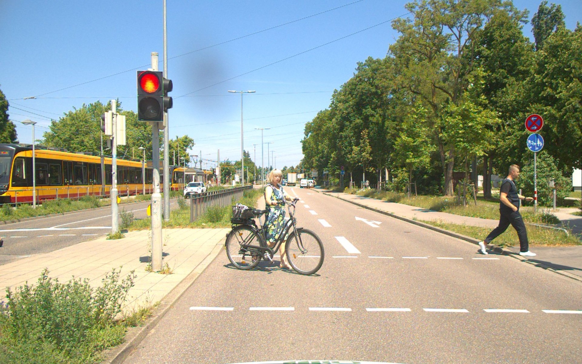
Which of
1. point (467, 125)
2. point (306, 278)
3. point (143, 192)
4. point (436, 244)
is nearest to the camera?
point (306, 278)

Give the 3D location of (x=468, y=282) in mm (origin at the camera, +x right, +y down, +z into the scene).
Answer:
(2640, 1504, 7492)

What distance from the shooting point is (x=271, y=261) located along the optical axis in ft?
26.3

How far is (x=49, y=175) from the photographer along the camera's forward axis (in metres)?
29.7

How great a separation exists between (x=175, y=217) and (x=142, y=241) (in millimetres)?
5539

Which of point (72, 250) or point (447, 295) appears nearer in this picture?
point (447, 295)

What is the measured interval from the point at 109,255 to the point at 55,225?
10635mm

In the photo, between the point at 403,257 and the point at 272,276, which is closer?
the point at 272,276

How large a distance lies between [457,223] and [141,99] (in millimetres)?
11668

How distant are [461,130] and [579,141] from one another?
1330 centimetres

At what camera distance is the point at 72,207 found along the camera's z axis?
25912 millimetres

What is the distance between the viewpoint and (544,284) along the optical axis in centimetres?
733

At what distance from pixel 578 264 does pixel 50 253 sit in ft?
35.3

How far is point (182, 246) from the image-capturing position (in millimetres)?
10585

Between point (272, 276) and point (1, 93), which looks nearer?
point (272, 276)

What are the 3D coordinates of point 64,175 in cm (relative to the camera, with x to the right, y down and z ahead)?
(-1553, -22, 3289)

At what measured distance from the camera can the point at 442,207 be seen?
22.7 m

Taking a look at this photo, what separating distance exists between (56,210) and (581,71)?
2869 centimetres

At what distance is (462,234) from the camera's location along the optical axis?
13285mm

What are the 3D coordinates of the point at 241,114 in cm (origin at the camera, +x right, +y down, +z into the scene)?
(-462, -520, 4148)

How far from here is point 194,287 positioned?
6952mm

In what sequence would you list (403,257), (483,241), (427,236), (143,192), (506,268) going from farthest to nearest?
1. (143,192)
2. (427,236)
3. (483,241)
4. (403,257)
5. (506,268)

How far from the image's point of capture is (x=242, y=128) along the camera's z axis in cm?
4178
